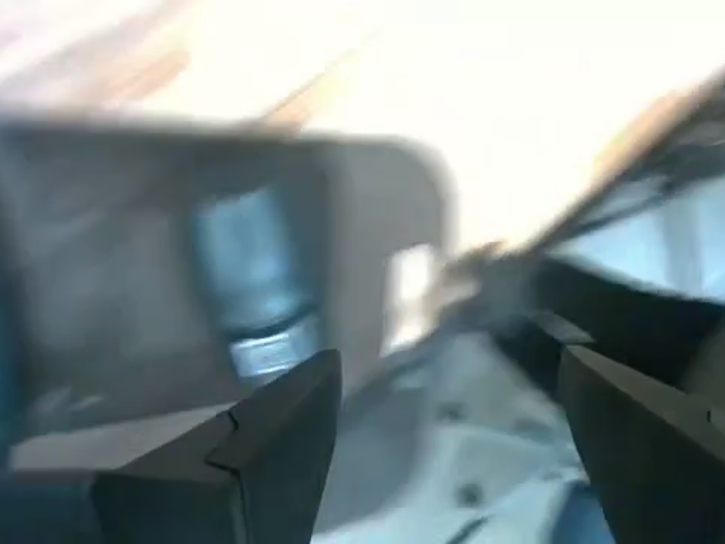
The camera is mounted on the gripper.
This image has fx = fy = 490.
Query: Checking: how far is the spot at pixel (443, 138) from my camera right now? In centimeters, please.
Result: 25.4 cm
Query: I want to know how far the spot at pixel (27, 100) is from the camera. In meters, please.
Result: 0.175 m
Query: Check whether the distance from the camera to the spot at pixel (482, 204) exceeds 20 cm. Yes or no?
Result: yes
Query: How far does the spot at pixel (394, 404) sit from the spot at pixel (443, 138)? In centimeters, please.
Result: 15.5 cm
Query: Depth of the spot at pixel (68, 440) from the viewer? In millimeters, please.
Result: 215 mm
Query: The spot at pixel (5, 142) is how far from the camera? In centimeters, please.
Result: 17.6 cm
